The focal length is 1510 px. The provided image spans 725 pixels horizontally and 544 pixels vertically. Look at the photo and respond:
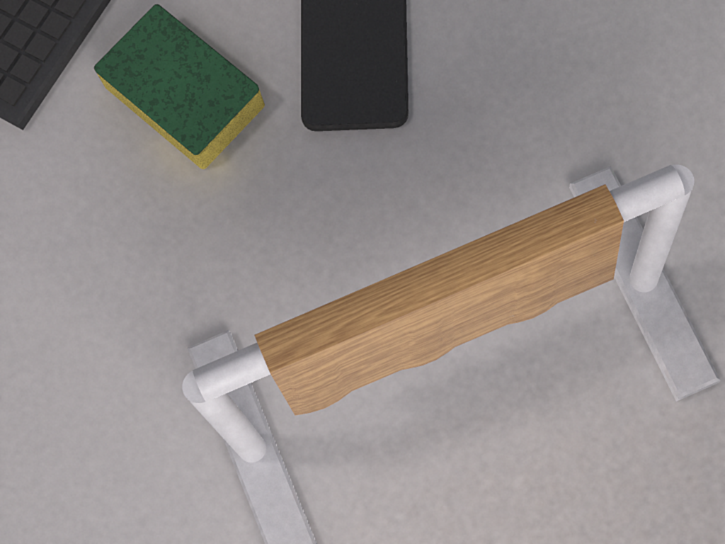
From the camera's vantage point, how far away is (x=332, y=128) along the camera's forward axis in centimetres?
103.9

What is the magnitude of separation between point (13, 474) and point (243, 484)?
15.5 centimetres

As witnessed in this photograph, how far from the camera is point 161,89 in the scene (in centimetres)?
102.8

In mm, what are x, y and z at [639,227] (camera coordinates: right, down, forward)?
(182, -30, 995)

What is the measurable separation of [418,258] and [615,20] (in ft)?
0.722

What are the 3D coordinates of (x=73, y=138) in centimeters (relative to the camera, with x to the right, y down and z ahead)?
(-20.2, -9.3, 105.9)

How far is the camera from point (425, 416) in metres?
0.981

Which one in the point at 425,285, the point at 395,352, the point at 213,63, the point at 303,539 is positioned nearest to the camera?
the point at 425,285

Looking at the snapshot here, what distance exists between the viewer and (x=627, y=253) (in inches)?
38.97

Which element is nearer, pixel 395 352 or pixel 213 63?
pixel 395 352

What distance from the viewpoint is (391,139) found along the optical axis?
1.040 meters

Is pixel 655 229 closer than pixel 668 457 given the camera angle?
Yes

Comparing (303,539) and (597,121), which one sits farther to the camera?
(597,121)

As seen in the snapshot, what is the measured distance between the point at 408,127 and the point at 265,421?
0.745 feet

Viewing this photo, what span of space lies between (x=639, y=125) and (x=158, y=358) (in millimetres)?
360

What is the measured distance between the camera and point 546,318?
0.994 m

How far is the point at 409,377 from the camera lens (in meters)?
0.990

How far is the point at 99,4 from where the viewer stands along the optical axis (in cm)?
107.4

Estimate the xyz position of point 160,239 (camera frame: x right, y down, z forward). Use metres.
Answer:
(-0.138, -0.022, 1.032)

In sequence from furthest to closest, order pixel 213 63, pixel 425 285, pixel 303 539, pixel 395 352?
pixel 213 63 > pixel 303 539 > pixel 395 352 > pixel 425 285

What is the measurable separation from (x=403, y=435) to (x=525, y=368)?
9.1cm

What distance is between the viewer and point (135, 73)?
1.033 metres

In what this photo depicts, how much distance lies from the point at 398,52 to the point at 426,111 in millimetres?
46
